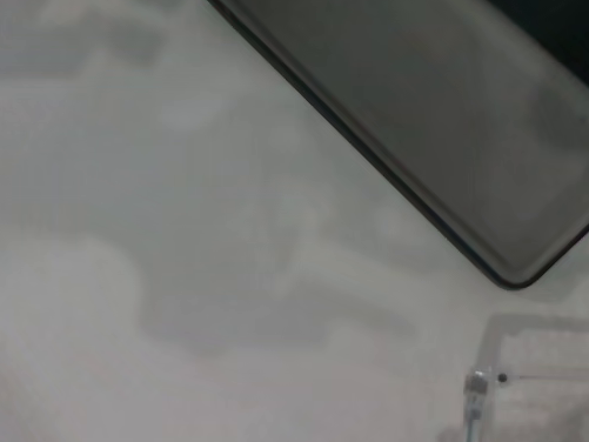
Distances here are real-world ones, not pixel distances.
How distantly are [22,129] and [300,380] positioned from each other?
0.475 ft

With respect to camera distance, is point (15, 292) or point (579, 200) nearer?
point (579, 200)

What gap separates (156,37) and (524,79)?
0.14 m

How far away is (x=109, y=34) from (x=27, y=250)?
0.09 meters

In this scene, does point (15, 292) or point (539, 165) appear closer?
point (539, 165)

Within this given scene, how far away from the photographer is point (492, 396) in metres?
0.23

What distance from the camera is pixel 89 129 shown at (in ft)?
0.90

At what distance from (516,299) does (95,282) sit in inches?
5.86

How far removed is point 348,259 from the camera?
244 millimetres

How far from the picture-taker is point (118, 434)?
251 mm

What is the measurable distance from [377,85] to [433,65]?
0.02 meters

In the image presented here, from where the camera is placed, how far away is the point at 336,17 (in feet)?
0.83

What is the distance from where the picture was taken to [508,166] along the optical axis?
23.3cm

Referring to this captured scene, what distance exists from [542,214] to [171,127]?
13.6cm

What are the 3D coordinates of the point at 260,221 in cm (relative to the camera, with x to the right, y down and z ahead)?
(-1.2, 0.0, 25.4)

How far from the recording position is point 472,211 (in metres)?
0.23

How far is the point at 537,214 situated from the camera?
0.23 m

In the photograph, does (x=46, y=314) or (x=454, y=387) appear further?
(x=46, y=314)

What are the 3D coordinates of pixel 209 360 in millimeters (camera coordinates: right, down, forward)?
(-29, 49, 249)

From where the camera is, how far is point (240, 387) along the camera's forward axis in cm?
24.4

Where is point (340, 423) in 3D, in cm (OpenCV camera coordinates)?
(1.5, 6.7, 23.4)
